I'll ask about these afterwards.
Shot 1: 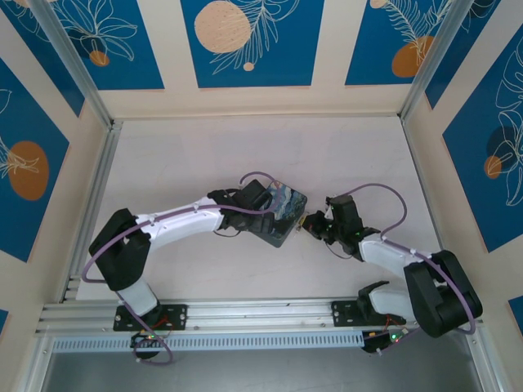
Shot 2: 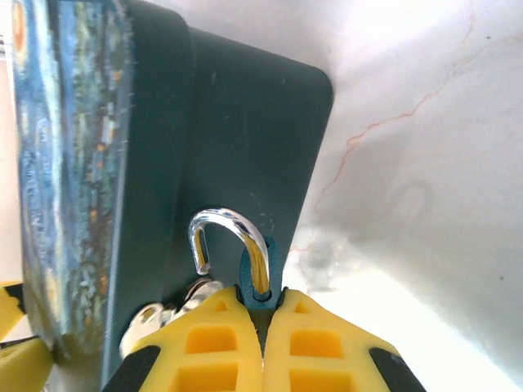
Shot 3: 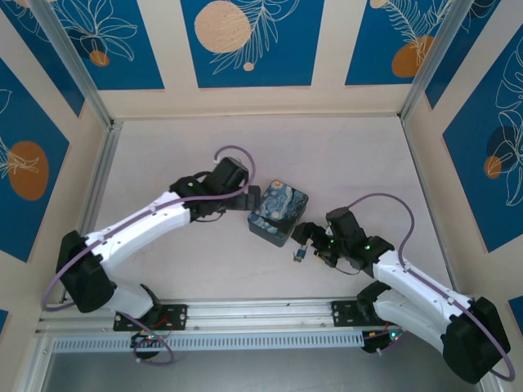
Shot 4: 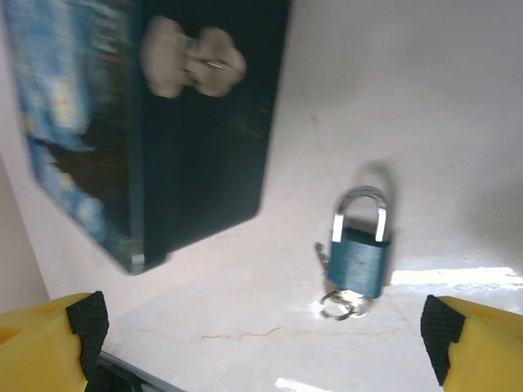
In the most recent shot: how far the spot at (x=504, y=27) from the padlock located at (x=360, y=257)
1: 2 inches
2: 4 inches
2
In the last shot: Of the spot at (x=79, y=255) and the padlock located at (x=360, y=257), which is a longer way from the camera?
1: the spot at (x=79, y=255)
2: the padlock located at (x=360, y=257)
1
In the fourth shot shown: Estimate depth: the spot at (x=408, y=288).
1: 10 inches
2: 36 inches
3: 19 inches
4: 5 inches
4
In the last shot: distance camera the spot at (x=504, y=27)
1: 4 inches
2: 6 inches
1
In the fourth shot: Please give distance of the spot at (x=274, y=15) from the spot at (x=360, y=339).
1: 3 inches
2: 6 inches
2
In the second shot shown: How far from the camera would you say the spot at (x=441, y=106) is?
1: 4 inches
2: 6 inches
1
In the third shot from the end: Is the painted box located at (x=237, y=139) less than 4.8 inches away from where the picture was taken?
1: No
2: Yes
2
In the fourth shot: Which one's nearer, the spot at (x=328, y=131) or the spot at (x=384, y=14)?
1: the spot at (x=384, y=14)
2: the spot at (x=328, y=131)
1
